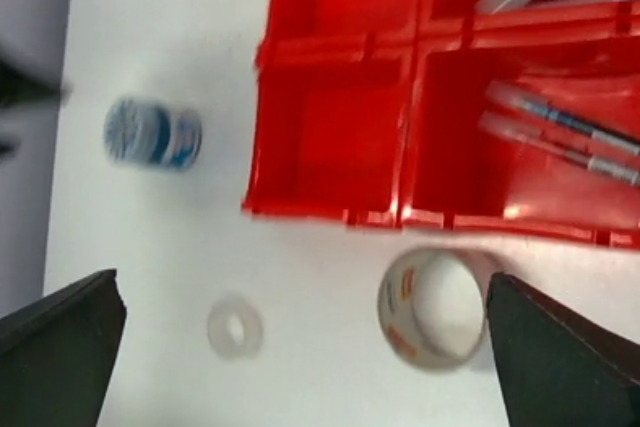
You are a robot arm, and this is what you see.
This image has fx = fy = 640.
For the next grasp on the blue pen @ (x=510, y=96), shift left or shift right?
right
Where along the depth axis is the blue pen @ (x=510, y=96), counting from the camera, in millimetres?
about 437 millimeters
